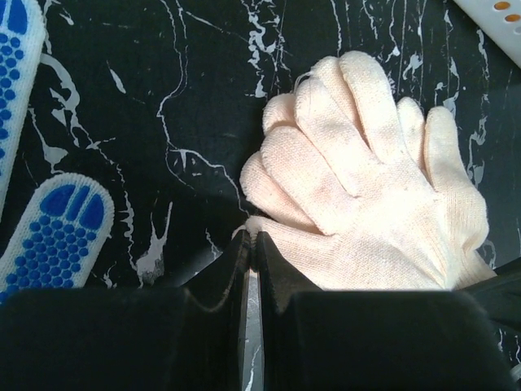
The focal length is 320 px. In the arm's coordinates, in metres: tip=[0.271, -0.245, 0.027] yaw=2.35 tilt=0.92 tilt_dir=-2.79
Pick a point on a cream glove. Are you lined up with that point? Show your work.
Cream glove: at (375, 211)
Where the gripper would land if it went straight down: (237, 232)
Gap right in the image ≈ 0.076 m
Gap up in the image ≈ 0.009 m
Image right, in the arm's axes = (cos(yaw), sin(yaw)) = (cos(2.35), sin(2.35)) = (-0.703, 0.711)
Image up, in the arm's axes = (-sin(yaw), cos(yaw)) = (-0.711, -0.703)
Move = gap right * image right + gap up * image up = 0.076 * (-0.703, 0.711) + 0.009 * (-0.711, -0.703) = (-0.060, 0.048) m
New position = tip + move = (0.271, -0.245) + (-0.060, 0.048) = (0.211, -0.197) m
Distance to move = sqrt((-0.060)^2 + 0.048^2) = 0.077 m
Lined up (within 0.02 m)? 0.077 >= 0.02, so no
